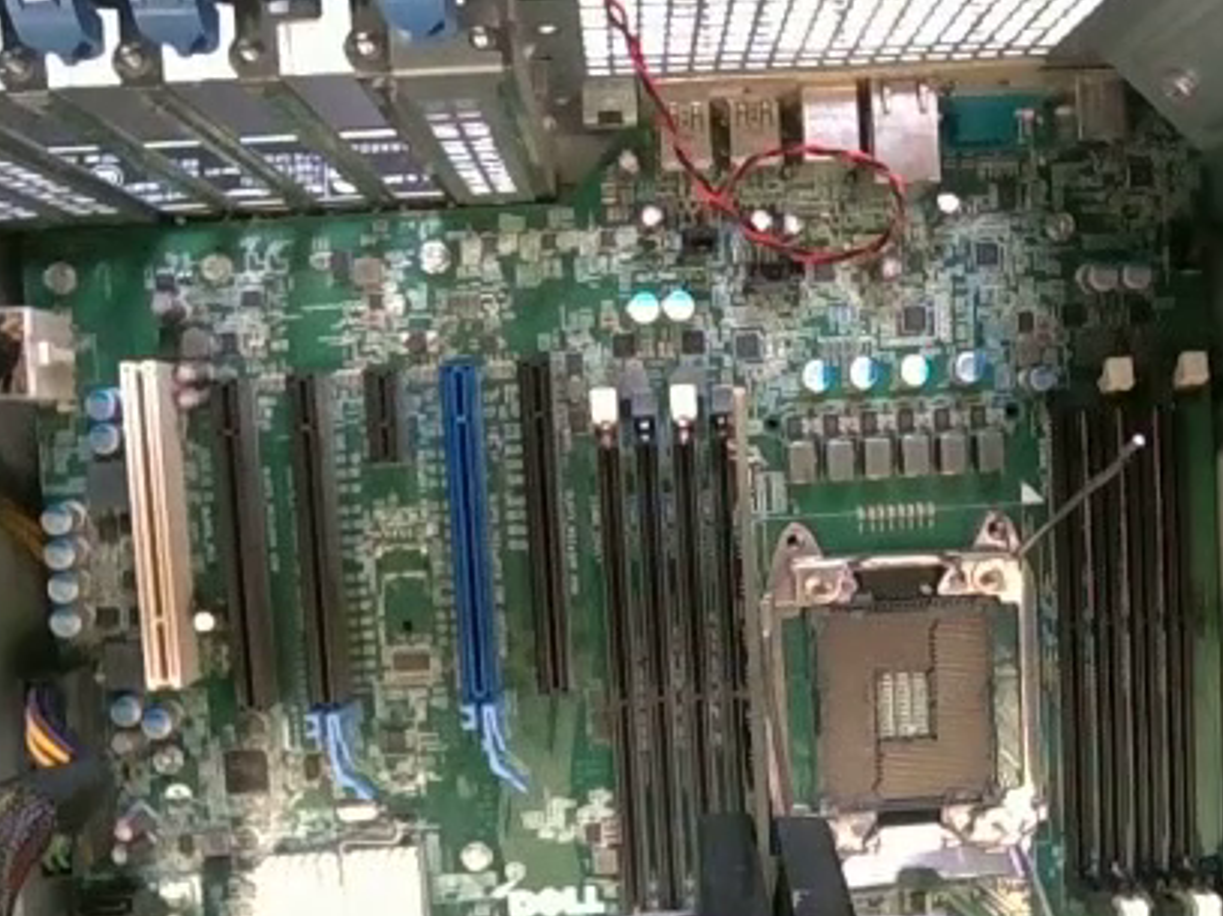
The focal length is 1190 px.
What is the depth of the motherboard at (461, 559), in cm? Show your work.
Physical size ~ 32.0 cm
Endpoints: (51, 574), (1213, 533)
Size in pixels = sqrt((1213 - 51)**2 + (574 - 533)**2) = 1163 px
Distance = focal length * physical size / size in pixels = 1190 * 32.0 / 1163 = 32.7 cm
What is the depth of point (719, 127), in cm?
31.2
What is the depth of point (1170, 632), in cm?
33.2
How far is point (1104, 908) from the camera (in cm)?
32.8
